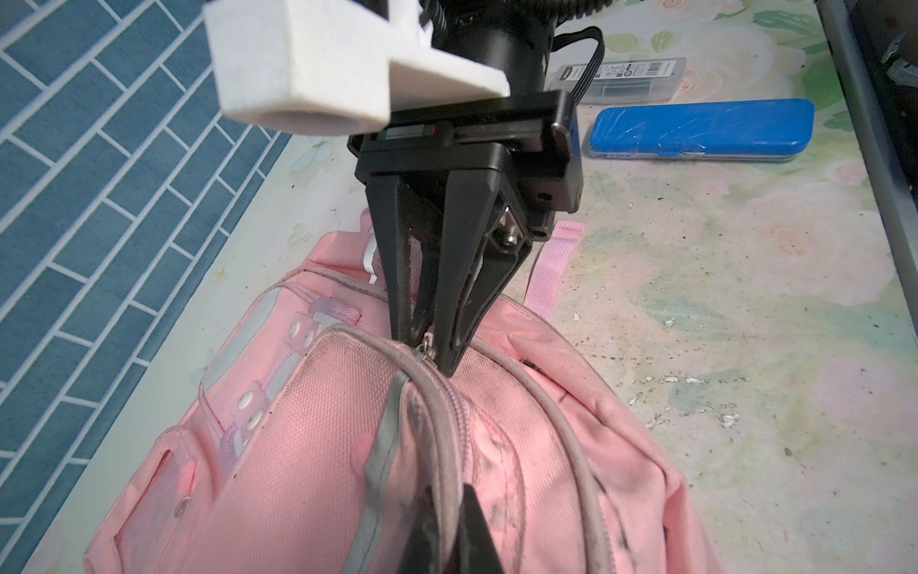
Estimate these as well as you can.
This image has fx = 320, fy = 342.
**need width of the blue pencil case at (695, 126)
Reply in plain English.**
The width of the blue pencil case at (695, 126) is 5.1 centimetres.

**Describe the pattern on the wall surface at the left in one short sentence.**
It has a brick-like pattern of blue-grey rectangles separated by pale lines.

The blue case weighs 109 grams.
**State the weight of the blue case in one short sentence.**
The blue case weighs 109 grams.

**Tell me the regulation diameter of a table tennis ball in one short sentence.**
A regulation table tennis ball is 40 millimetres in diameter.

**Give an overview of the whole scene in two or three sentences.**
A black gripper with a white part attached is at the zipper of a pink bag with grey trim. The bag rests on a pale, floral-patterned surface, with a blue case and a clear plastic case lying farther back. A blue-grey brick-patterned surface is on the left.

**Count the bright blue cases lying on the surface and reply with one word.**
One

